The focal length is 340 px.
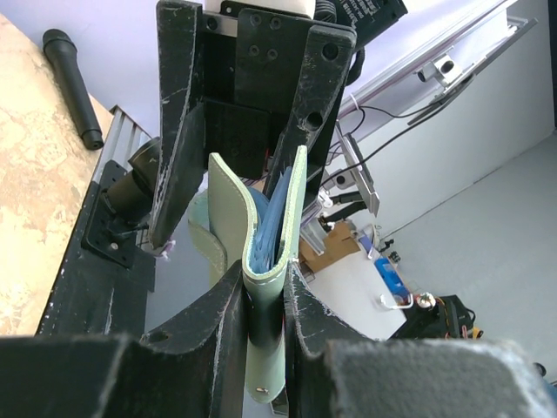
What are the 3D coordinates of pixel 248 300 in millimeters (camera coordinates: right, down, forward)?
(-12, 30, 114)

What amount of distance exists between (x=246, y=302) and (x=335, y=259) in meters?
3.030

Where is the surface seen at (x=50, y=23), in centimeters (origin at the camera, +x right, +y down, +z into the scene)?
(-40.1, -32.3, 57.4)

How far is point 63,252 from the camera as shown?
37.9cm

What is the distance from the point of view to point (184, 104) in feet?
0.553

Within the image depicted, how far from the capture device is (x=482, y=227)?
303.4 centimetres

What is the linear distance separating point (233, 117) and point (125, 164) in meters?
0.472

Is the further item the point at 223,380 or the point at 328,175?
the point at 328,175

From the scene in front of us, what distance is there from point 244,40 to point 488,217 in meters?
3.446

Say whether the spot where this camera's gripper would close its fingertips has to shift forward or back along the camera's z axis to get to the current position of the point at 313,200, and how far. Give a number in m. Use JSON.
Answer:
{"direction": "forward", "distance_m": 0.075}

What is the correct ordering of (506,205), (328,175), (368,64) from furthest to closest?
(506,205), (328,175), (368,64)

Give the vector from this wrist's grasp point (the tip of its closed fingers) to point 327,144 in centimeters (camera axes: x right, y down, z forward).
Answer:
(3.3, -6.2, 4.5)

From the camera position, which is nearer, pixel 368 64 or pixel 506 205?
pixel 368 64

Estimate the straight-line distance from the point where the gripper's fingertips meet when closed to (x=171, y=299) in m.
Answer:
0.386

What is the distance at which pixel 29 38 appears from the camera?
56.3 centimetres

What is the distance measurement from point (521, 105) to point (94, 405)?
11.557 feet

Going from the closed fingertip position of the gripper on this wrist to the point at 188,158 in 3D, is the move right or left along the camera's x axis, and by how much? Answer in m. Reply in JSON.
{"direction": "left", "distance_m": 0.043}

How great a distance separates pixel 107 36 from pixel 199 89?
568mm

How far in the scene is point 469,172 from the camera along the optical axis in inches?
123.29

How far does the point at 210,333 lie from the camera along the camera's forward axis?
0.074 m

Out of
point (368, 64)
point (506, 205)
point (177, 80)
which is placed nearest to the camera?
point (177, 80)

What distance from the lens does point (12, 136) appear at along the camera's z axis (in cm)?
40.9

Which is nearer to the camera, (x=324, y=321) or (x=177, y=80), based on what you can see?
(x=324, y=321)

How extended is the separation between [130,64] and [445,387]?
0.754 meters

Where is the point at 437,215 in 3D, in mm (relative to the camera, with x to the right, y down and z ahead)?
(1487, 36, 3278)

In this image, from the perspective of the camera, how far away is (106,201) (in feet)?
1.515

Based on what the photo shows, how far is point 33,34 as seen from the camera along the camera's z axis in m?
0.574
